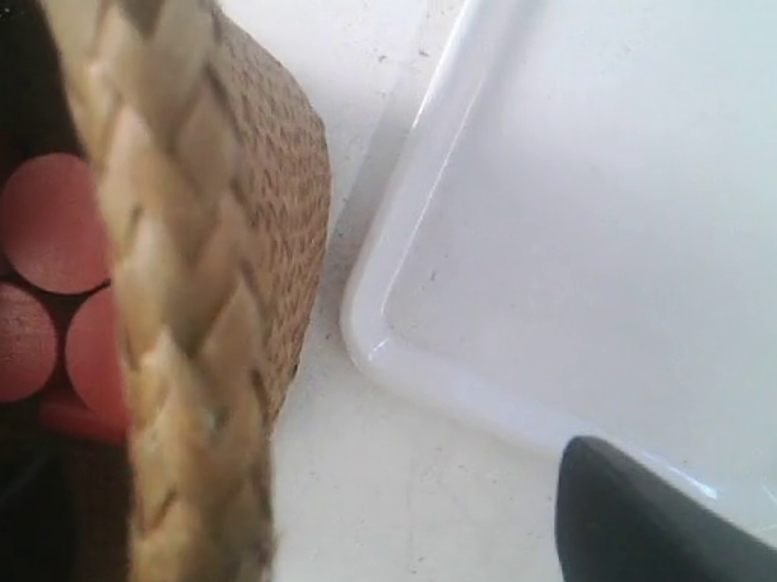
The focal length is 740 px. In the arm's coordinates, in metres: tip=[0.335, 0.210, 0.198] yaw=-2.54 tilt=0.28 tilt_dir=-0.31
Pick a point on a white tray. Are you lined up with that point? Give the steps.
White tray: at (571, 272)
Spot straight below the gripper: (372, 352)
Offset right in the image ≈ 0.075 m
Offset up in the image ≈ 0.035 m
Image right, in the arm's axes = (cos(yaw), sin(yaw)) = (cos(-2.54), sin(-2.54)) = (-0.824, -0.566)
Image up, in the arm's axes = (-sin(yaw), cos(yaw)) = (0.566, -0.824)
Move = offset right × image right + offset up × image up = 0.075 × (-0.824, -0.566) + 0.035 × (0.566, -0.824) = (-0.042, -0.071) m
Target = tip + move = (0.335, 0.210) + (-0.042, -0.071) = (0.293, 0.139) m
Length of the move = √((-0.042)² + (-0.071)²) = 0.082 m
Lined up (within 0.02 m)? 0.082 ≥ 0.02, so no
